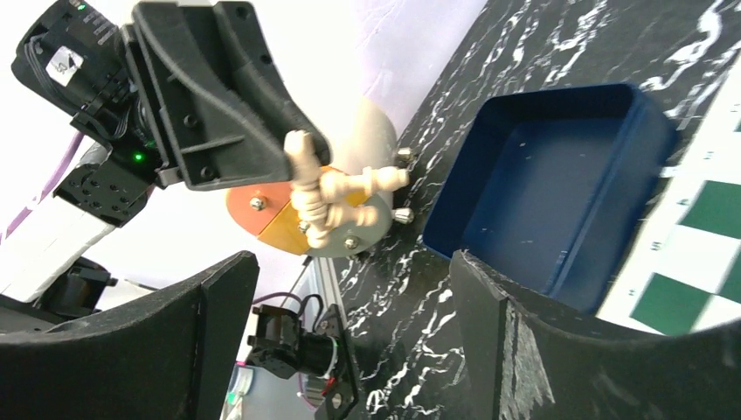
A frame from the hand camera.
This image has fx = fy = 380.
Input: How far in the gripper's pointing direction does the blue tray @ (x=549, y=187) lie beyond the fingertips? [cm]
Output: 17.6
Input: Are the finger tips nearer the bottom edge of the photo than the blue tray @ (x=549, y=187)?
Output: yes
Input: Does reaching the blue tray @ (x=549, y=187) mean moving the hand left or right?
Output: right
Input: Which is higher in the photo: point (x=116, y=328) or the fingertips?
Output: the fingertips
